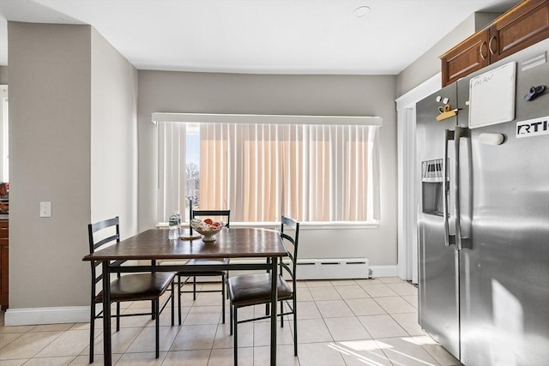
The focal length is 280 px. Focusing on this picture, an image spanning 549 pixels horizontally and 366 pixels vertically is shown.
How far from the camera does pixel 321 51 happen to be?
3.04 m

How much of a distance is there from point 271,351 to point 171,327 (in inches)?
43.9

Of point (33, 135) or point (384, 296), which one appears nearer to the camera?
point (33, 135)

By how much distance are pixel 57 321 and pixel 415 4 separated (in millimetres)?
4138

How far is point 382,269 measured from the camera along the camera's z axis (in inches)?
144

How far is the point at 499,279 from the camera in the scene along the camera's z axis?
1545 mm

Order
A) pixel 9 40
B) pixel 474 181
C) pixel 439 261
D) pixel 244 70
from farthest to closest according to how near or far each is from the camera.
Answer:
pixel 244 70 > pixel 9 40 > pixel 439 261 > pixel 474 181

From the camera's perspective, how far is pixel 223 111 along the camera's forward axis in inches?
141

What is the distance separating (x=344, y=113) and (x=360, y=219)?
1.42m

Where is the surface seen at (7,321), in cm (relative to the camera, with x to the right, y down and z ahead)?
(-237, 123, 245)

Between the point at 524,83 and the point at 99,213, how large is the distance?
10.9ft

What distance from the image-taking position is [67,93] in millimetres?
2521

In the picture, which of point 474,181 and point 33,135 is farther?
point 33,135

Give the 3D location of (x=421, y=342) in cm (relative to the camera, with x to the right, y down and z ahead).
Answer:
(117, 127, 219)

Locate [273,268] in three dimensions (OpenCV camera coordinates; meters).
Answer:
(-0.01, 0.56, 1.79)

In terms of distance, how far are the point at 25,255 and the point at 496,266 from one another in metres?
3.62

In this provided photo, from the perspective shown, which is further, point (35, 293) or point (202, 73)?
point (202, 73)

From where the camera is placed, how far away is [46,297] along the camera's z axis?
252 cm

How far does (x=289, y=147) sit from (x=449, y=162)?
201 cm

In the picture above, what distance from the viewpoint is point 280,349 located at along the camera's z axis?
209cm

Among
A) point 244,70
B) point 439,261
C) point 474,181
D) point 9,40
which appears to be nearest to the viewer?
point 474,181

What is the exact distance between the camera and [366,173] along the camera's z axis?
3674 millimetres

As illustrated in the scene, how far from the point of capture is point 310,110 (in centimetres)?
363
